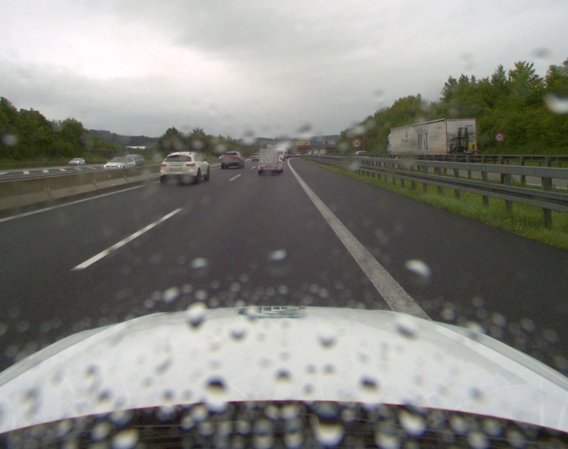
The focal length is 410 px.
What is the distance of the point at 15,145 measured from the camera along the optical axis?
68479 mm

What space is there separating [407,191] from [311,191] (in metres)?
3.49

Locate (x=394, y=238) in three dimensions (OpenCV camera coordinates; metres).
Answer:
(1.91, 0.20, 7.47)

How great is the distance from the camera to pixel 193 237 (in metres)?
7.61

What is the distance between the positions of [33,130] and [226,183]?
73.4m

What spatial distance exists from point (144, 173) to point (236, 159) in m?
17.1

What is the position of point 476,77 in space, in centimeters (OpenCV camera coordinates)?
(2626, -1989, 5502)

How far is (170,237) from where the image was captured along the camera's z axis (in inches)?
297

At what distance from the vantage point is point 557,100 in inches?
1454

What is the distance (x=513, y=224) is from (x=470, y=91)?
51.0m

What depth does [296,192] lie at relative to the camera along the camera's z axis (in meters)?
15.6

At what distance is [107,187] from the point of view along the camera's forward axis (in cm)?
1777

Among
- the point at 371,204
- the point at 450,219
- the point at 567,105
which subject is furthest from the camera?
the point at 567,105

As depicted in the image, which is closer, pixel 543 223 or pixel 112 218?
pixel 543 223

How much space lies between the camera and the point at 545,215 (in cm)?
838

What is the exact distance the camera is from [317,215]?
10.1m

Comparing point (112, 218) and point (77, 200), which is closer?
point (112, 218)

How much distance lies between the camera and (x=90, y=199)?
14.1 meters

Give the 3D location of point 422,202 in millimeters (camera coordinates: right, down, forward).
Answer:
(3909, -652, 12003)

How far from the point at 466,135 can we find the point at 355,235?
97.6 feet

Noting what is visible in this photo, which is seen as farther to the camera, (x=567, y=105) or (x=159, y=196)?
(x=567, y=105)

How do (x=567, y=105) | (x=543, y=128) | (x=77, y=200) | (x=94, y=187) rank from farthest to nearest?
1. (x=543, y=128)
2. (x=567, y=105)
3. (x=94, y=187)
4. (x=77, y=200)

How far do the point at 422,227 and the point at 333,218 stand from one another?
201cm
